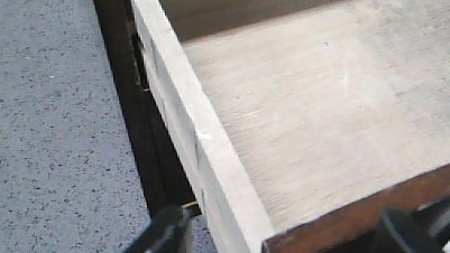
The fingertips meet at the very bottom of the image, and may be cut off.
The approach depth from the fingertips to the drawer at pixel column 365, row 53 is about 0.19 m.
